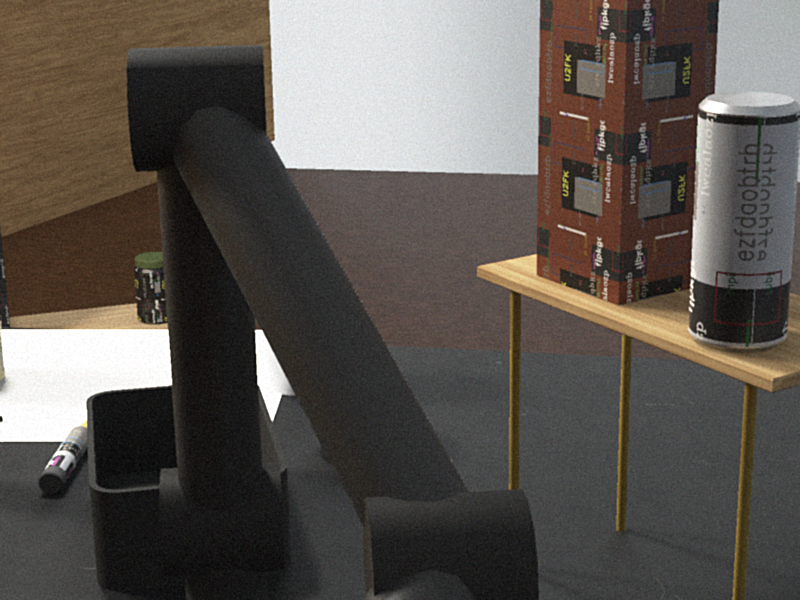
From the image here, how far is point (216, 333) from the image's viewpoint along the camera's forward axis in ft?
2.572

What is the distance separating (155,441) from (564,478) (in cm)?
31.9

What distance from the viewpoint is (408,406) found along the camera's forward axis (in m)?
0.653

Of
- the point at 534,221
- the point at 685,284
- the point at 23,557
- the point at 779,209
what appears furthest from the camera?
the point at 534,221

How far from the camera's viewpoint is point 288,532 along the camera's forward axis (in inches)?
40.47

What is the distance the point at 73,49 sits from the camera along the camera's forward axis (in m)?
5.248

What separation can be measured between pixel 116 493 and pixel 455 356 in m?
0.519

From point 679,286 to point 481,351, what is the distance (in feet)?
1.774

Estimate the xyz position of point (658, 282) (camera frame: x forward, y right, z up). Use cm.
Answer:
(90.9, 15.6, 1.1)

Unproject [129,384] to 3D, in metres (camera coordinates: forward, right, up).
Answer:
(1.377, -0.247, -0.077)

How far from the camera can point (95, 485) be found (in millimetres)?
992

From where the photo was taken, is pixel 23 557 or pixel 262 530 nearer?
pixel 262 530

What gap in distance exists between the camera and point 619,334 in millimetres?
3977

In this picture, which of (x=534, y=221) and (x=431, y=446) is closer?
(x=431, y=446)

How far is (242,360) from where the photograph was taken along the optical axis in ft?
2.617

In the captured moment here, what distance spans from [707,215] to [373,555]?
0.300 m

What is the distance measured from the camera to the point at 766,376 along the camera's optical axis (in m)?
0.779

